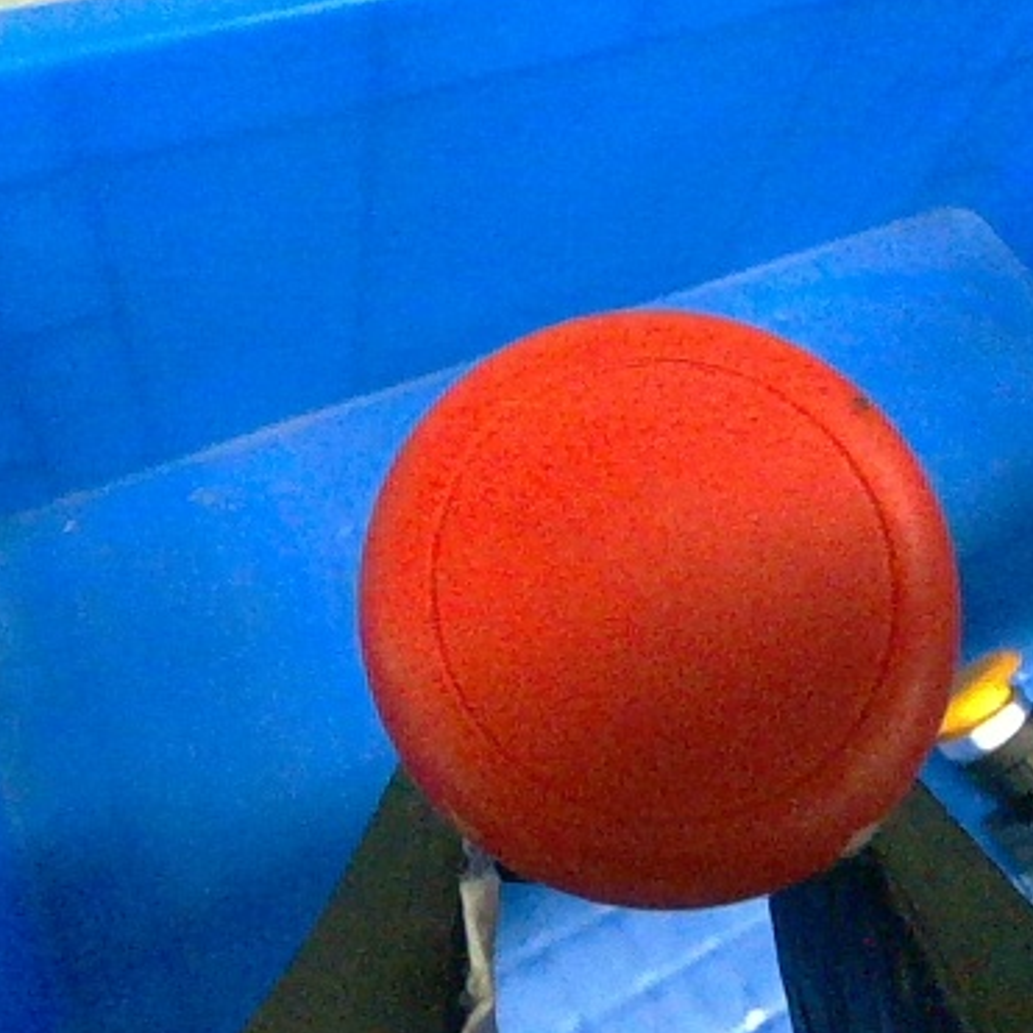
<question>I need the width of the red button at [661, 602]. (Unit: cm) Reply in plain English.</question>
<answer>The span of the red button at [661, 602] from edge to edge is 3.6 cm.</answer>
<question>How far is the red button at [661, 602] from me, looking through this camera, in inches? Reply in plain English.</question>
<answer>The red button at [661, 602] sits 2.6 in from the camera.</answer>
